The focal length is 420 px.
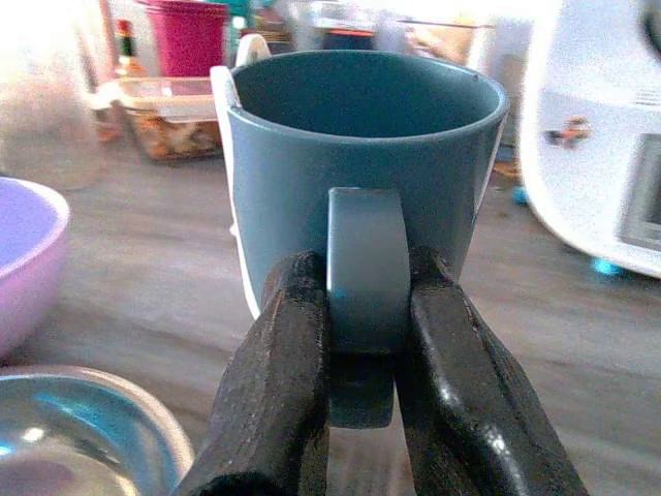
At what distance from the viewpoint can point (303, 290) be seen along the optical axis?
7.5 centimetres

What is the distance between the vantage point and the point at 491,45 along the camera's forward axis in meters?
0.479

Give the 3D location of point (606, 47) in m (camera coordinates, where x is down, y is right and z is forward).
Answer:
(-0.150, 0.212, 0.321)

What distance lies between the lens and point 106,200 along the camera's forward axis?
359mm

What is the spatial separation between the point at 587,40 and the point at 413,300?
14.00 inches

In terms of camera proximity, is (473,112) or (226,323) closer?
(473,112)

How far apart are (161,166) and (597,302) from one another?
1.324 ft

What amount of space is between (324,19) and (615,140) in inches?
16.34

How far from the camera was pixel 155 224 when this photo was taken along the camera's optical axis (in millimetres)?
328

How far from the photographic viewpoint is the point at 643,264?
10.84 inches

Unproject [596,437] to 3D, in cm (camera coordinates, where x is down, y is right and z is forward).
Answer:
(8.7, 11.8, 18.5)

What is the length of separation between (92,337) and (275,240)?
16.3 centimetres

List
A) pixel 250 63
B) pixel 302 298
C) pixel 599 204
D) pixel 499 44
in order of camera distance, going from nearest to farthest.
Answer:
pixel 302 298 < pixel 250 63 < pixel 599 204 < pixel 499 44

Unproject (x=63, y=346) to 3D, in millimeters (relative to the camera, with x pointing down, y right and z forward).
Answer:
(52, -133, 207)

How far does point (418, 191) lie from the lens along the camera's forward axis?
0.293 feet

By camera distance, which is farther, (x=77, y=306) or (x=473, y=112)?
(x=77, y=306)

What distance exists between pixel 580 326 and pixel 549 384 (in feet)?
0.208

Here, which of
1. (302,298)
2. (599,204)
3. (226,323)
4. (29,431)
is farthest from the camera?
(599,204)

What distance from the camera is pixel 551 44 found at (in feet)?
1.085

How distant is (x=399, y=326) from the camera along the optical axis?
71 millimetres

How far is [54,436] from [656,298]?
0.350 metres

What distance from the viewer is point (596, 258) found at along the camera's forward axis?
1.026 ft

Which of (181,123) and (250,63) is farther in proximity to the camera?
(181,123)
